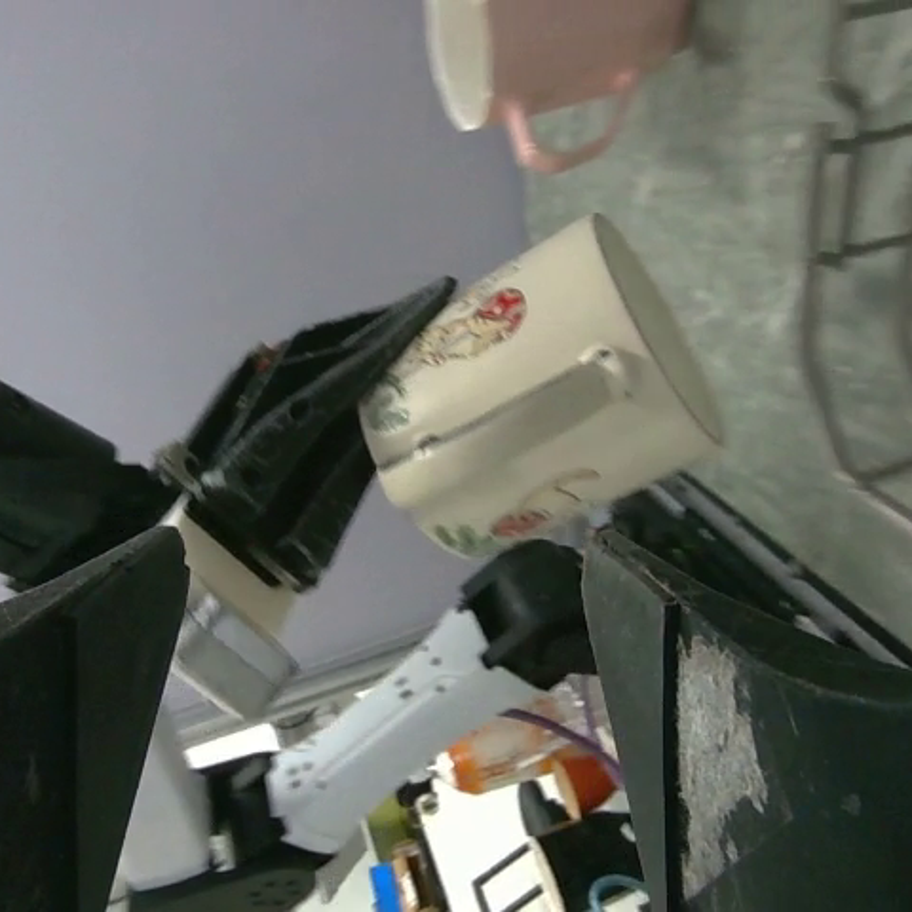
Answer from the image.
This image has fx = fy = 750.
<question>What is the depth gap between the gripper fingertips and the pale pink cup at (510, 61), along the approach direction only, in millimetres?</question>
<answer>~272 millimetres.</answer>
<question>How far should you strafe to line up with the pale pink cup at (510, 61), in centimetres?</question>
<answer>Right: 4.6 centimetres.</answer>
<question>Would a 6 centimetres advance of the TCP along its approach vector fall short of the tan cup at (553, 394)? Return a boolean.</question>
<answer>True</answer>
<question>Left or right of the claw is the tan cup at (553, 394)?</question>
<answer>Right.</answer>
